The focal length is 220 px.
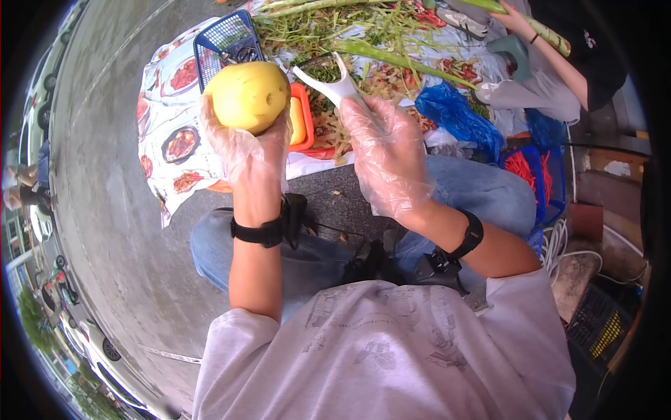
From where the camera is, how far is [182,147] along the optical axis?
74.7 centimetres

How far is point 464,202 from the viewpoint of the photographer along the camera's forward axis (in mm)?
304

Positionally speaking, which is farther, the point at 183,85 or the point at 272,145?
the point at 183,85

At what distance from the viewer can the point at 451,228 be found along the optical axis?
7.98 inches

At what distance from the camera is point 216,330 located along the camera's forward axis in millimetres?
253

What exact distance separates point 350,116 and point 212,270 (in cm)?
31.1

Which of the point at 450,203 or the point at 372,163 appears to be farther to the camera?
the point at 450,203

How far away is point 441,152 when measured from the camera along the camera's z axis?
680 mm

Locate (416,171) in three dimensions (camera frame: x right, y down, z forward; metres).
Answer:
(0.082, -0.037, 0.187)

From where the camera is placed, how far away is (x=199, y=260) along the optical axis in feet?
1.003

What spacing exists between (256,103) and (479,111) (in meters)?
0.847

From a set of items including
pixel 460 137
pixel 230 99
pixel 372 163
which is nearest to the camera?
pixel 372 163

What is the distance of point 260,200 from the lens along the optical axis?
24.1 cm

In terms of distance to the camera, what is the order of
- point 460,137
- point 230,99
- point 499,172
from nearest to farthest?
point 230,99 → point 499,172 → point 460,137

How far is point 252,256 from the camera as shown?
0.263 m

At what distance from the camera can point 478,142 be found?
63.5 cm

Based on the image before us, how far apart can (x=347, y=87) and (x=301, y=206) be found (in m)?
0.175

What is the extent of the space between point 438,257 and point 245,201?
0.244 meters

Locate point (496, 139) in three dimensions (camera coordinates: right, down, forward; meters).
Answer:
(0.594, -0.251, 0.560)

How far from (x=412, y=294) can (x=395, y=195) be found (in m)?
0.237

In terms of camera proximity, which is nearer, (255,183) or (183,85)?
(255,183)

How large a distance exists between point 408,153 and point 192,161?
2.825 feet

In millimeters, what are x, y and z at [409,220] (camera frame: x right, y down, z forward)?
(79, 9, 201)
